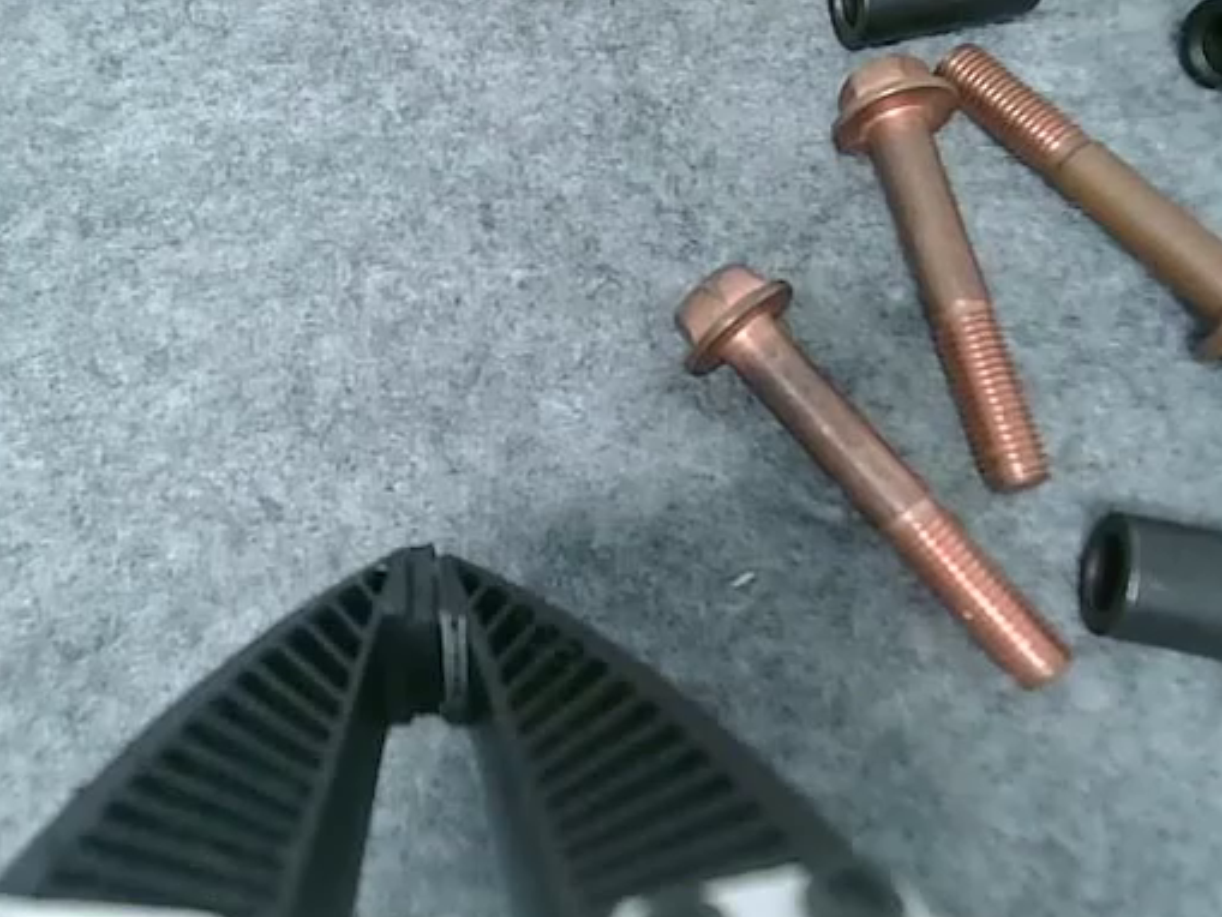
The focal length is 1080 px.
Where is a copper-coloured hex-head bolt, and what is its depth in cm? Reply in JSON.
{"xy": [728, 320], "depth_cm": 16.6}
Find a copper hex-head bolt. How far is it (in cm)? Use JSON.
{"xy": [1213, 279], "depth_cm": 16.8}
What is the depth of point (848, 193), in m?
0.19
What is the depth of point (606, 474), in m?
0.17
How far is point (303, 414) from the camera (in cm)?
18.2
